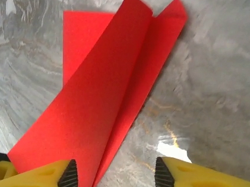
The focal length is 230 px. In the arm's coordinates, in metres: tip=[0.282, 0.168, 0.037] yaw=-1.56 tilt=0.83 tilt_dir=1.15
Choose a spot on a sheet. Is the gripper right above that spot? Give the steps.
Sheet: at (101, 104)
Spot straight below the gripper: (154, 149)
Error right in the image ≈ -0.019 m
Error up in the image ≈ 0.022 m
Image right, in the arm's axes = (cos(yaw), sin(yaw)) = (cos(-1.56), sin(-1.56)) = (0.011, -1.000)
Image up, in the arm's axes = (-sin(yaw), cos(yaw)) = (1.000, 0.011)
Move = error right × image right + error up × image up = -0.019 × (0.011, -1.000) + 0.022 × (1.000, 0.011) = (0.022, 0.019) m
Goal = tip + move = (0.282, 0.168) + (0.022, 0.019) = (0.304, 0.187) m
Length of the move = √(0.022² + 0.019²) = 0.029 m
Lined up (within 0.02 m)? 0.029 ≥ 0.02, so no
